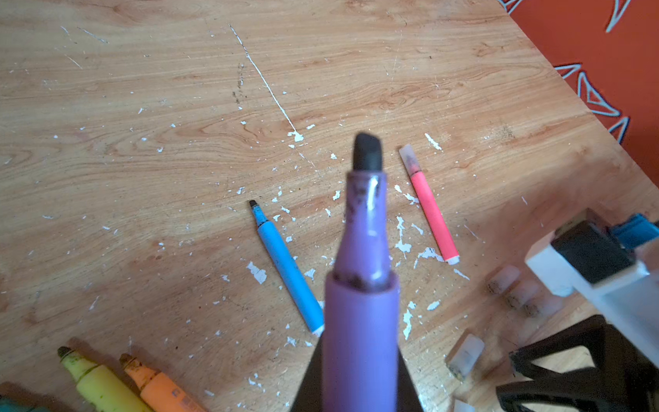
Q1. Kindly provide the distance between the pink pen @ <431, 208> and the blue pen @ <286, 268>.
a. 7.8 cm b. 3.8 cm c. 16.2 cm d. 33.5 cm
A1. c

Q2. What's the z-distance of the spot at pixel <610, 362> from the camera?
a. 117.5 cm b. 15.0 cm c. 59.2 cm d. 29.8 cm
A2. b

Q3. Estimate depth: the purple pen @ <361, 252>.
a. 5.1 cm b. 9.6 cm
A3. a

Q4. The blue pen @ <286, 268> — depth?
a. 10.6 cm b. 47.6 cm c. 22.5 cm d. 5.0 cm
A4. c

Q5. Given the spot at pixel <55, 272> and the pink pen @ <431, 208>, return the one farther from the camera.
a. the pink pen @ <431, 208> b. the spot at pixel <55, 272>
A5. a

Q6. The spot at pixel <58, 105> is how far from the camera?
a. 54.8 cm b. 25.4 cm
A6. b

